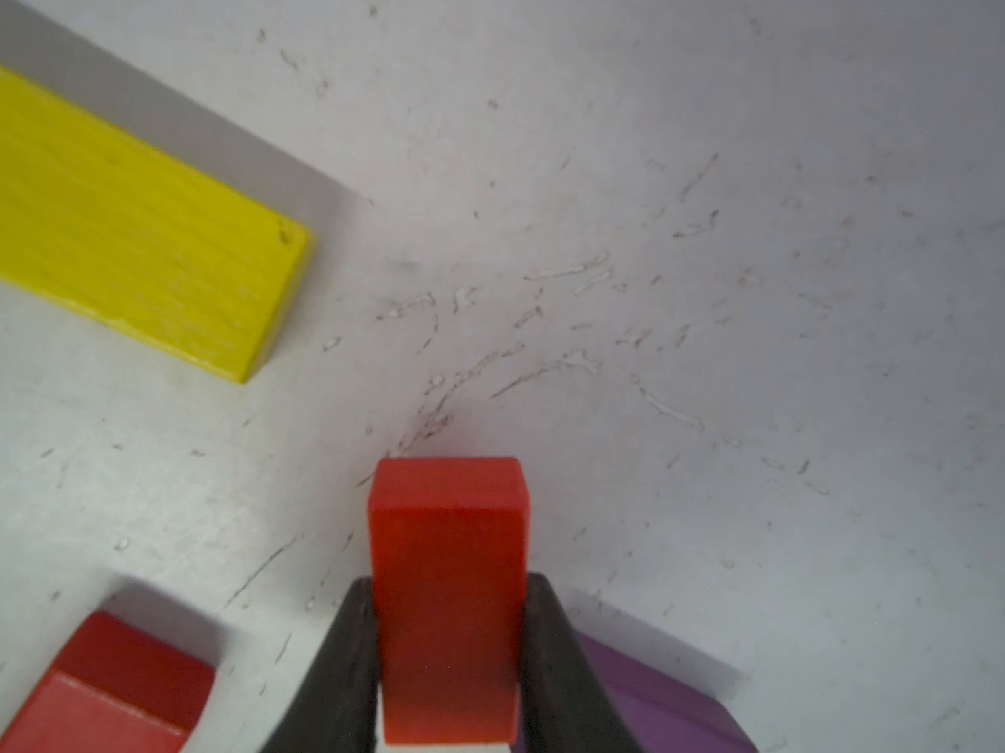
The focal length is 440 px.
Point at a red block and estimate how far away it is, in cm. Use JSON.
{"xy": [450, 508], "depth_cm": 7.7}
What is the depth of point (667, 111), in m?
0.097
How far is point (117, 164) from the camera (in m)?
0.070
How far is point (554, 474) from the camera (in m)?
0.107
